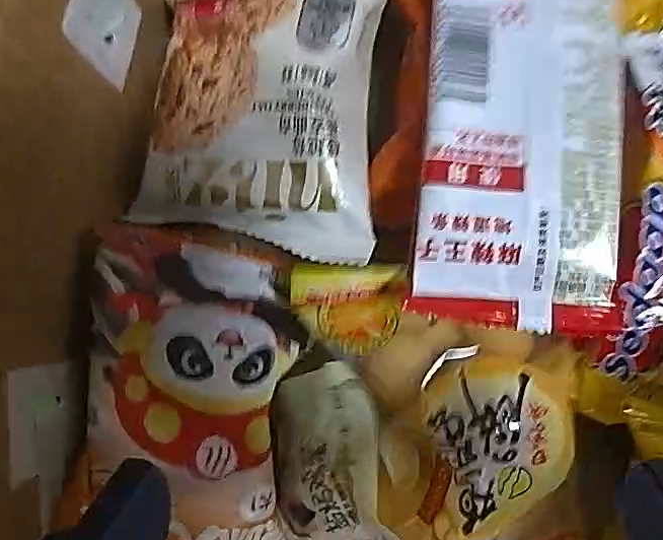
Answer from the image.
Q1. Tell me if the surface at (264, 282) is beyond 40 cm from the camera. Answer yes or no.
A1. No.

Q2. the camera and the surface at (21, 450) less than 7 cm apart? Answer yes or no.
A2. No.

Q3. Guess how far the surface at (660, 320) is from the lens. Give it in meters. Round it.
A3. It's roughly 0.17 m from the lens.

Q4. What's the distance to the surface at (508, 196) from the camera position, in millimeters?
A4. The depth is 164 mm.

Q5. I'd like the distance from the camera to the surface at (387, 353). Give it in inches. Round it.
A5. The surface at (387, 353) sits about 7 in away.

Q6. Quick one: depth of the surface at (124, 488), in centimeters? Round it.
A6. It's about 10 cm away.

